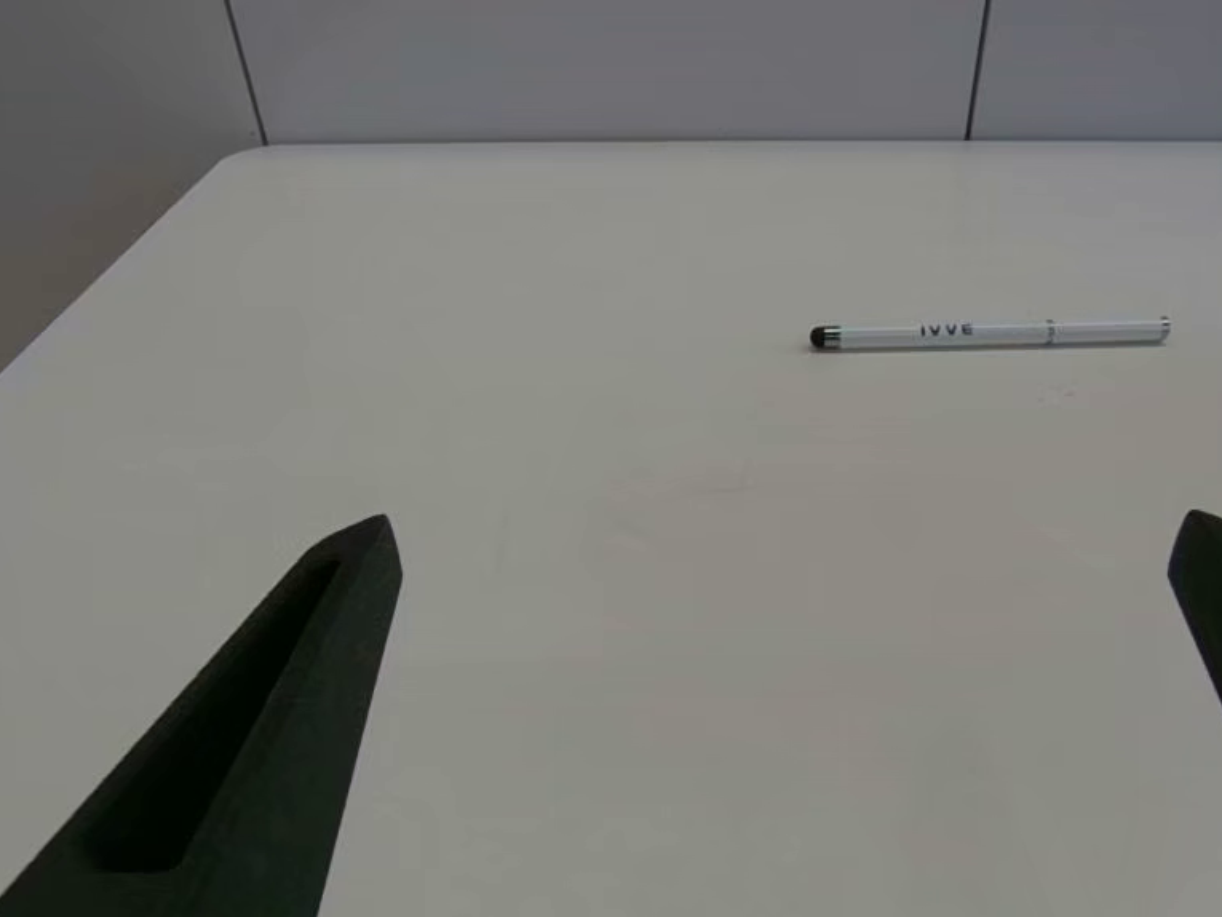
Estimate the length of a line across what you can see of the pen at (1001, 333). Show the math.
Real size: about 14.3 cm
Endpoints: (810, 339), (1169, 329)
Size in the image = sqrt((1169 - 810)^2 + (339 - 329)^2) = 359 px
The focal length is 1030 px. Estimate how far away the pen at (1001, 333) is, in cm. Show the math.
Distance = focal length * real size / size in the image = 1030 * 14.3 / 359 = 41.0 cm
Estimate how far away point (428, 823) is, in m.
0.24
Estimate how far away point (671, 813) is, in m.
0.24
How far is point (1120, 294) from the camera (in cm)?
44.0
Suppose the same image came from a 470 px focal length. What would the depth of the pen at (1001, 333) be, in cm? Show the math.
Distance = focal length * real size / size in the image = 470 * 14.3 / 359 = 18.7 cm
